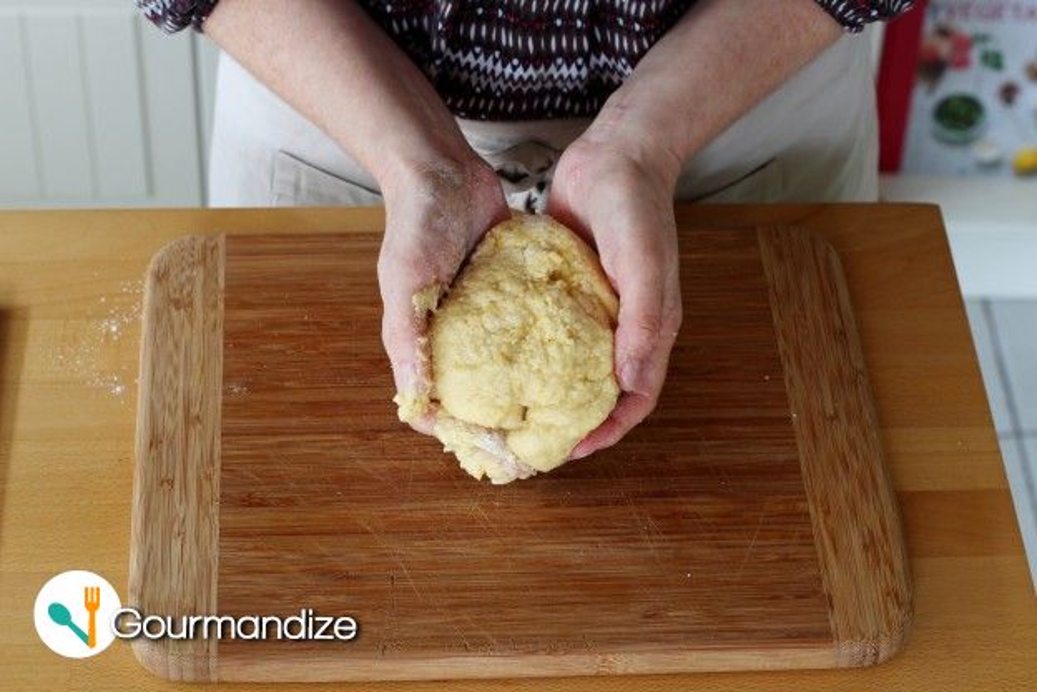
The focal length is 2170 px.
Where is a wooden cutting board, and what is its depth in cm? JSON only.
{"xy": [516, 554], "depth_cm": 122.7}
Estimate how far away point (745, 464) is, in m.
1.271
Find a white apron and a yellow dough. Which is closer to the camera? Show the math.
White apron: pixel (524, 155), depth: about 139.0 cm
Yellow dough: pixel (520, 351), depth: about 122.2 cm
Comparison: 122.2 < 139.0
Answer: yellow dough
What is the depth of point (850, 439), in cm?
128.9
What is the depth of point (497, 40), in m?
1.325
